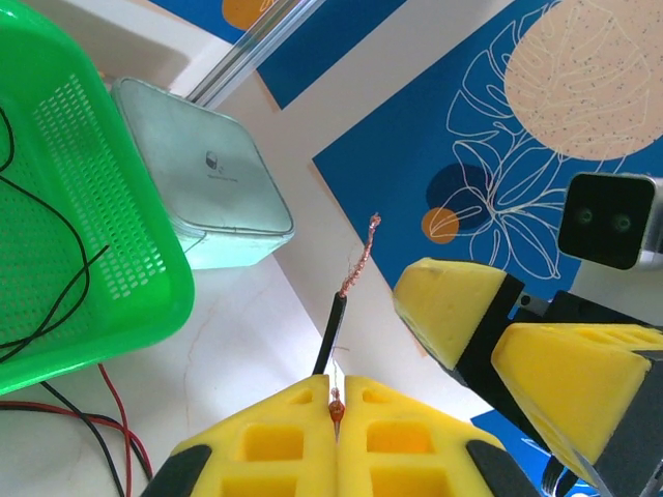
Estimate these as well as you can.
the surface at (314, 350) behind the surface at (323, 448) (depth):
604 mm.
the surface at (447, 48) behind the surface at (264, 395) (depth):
118 mm.
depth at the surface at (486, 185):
647 mm.
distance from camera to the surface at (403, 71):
674 mm.
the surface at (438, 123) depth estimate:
663 mm.
